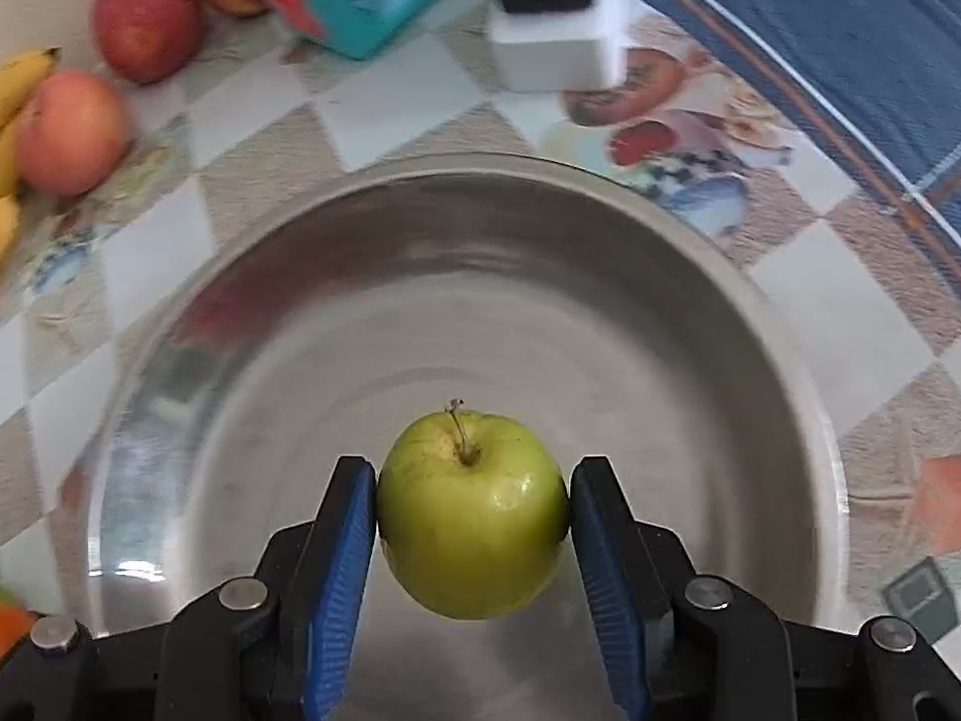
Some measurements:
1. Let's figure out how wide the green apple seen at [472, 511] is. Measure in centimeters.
3.6 centimeters
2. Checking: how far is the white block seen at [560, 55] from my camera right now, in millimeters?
230 millimeters
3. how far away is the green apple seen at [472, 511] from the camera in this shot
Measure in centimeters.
10.3 centimeters
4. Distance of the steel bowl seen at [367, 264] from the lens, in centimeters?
22.4 centimeters
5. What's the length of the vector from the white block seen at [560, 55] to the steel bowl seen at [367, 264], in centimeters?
10.9 centimeters
